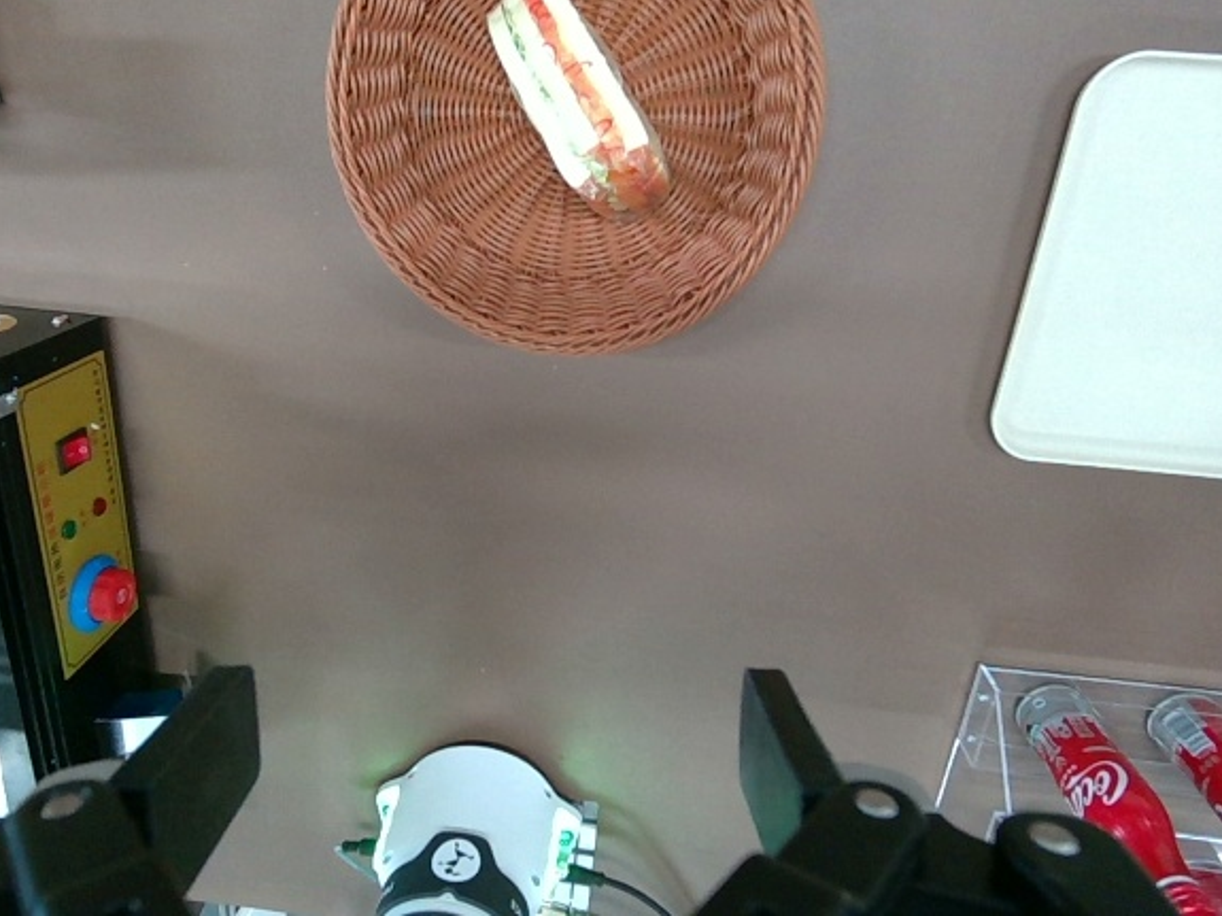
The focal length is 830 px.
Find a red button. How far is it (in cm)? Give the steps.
Location: (115, 587)
Opposite edges: (113, 568), (113, 621)
Apparent span = 621 − 568 = 53 px
Real span ≈ 4.1 cm
Depth = focal length × real span ÷ apparent span = 830 × 4.1 ÷ 53 = 64.2 cm
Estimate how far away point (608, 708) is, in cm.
70.5
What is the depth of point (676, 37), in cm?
50.1
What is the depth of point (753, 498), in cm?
62.1
